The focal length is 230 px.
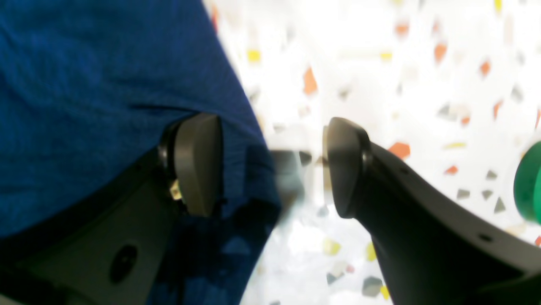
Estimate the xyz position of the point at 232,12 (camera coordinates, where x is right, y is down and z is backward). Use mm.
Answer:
(-20, -73, -120)

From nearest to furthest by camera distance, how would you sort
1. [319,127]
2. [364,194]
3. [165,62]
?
[364,194] → [165,62] → [319,127]

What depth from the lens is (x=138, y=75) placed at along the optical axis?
0.355 ft

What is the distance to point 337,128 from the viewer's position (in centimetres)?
10.1

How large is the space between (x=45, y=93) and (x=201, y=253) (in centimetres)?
10.6

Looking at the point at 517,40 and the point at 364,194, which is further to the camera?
the point at 517,40

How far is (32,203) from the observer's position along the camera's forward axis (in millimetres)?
114

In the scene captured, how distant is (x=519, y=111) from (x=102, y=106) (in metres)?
0.22

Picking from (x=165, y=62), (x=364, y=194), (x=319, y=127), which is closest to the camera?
(x=364, y=194)

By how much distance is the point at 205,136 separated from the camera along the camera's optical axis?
0.09 meters

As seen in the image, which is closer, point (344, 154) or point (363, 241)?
point (344, 154)

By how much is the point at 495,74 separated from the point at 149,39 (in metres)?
0.18

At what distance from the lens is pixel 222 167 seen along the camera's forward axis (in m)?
0.11

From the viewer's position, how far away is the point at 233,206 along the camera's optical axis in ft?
0.39

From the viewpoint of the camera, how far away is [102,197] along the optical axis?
65mm

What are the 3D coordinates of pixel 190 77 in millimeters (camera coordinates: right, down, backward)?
(-38, -35, -109)

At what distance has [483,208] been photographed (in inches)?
5.40

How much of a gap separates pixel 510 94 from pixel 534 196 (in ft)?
0.20

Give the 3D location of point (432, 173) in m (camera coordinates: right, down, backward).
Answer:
(0.094, 0.012, -0.134)

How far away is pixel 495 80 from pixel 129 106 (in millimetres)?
194

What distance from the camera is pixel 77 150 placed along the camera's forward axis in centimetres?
11.3

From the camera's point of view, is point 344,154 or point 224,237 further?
point 224,237

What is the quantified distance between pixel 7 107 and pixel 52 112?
0.02 meters
